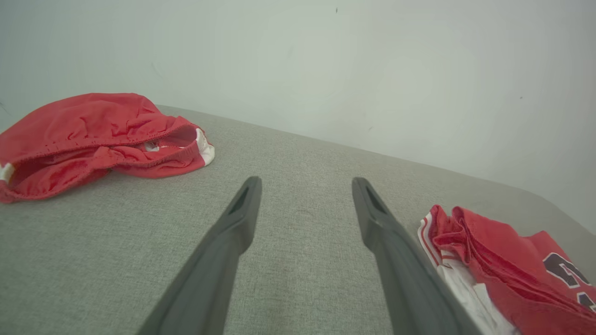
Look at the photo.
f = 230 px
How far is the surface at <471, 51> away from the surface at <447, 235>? About 55.9 centimetres.
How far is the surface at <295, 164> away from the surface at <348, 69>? About 35.4 centimetres.
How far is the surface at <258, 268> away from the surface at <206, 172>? About 14.0 centimetres.
